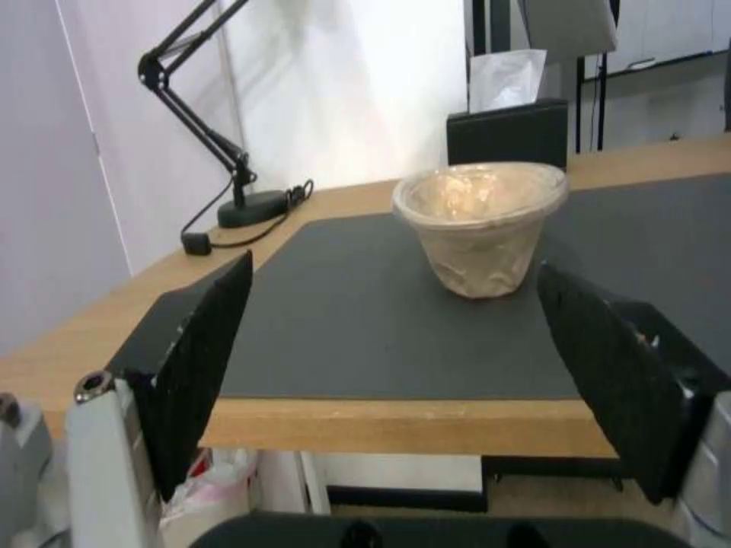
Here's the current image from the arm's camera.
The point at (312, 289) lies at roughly 15.9 inches from the camera.
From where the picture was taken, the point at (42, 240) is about 34.0 inches away.
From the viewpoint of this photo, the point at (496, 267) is 11.4 inches away.
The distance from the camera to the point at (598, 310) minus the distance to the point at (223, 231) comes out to -23.9 inches.
